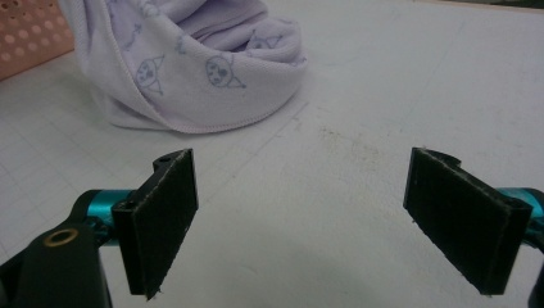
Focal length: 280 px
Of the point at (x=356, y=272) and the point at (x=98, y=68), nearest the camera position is the point at (x=356, y=272).
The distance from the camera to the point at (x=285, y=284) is 13.7 centimetres.
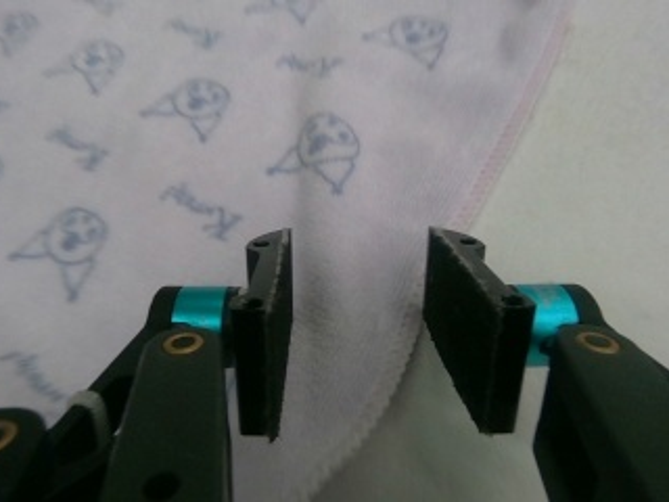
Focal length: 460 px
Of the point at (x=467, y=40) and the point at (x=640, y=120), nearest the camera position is the point at (x=640, y=120).
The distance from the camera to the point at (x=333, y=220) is 13.6 centimetres.
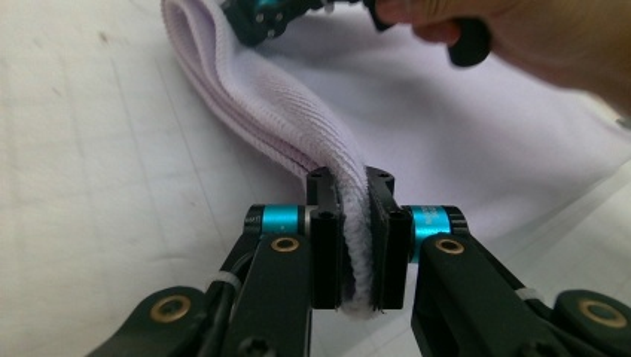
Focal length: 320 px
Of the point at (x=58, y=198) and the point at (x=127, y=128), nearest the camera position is the point at (x=58, y=198).
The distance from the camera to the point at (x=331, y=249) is 7.6 centimetres.
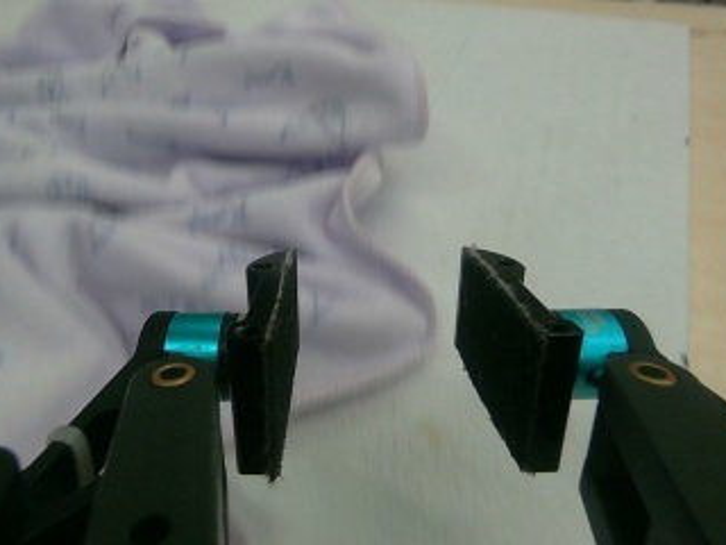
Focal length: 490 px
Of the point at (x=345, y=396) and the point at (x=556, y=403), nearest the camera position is the point at (x=556, y=403).
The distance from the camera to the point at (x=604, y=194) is 22.4 centimetres.
